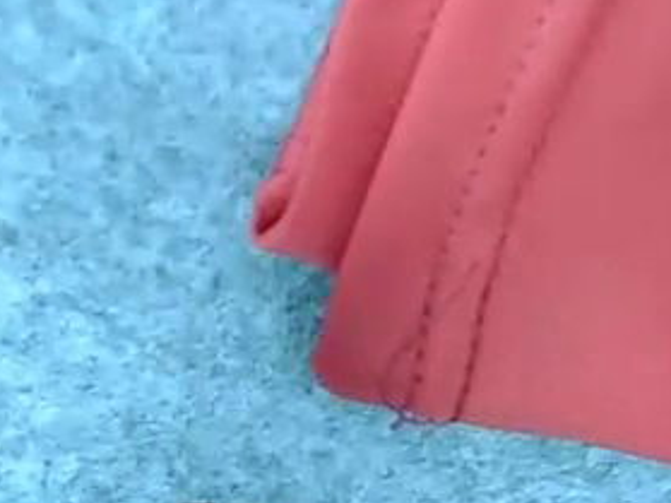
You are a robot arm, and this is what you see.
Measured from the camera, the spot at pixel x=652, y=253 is 14.5 cm away.
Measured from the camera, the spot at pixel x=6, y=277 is 13.7 cm away.
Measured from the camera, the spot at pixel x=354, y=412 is 15.4 cm away.
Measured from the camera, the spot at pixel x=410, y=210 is 13.7 cm away.
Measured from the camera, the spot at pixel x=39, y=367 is 14.5 cm away.
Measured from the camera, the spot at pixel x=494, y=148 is 13.4 cm away.
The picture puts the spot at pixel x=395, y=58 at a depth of 12.7 cm.
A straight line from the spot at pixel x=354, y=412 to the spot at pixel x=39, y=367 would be 4.4 cm long.
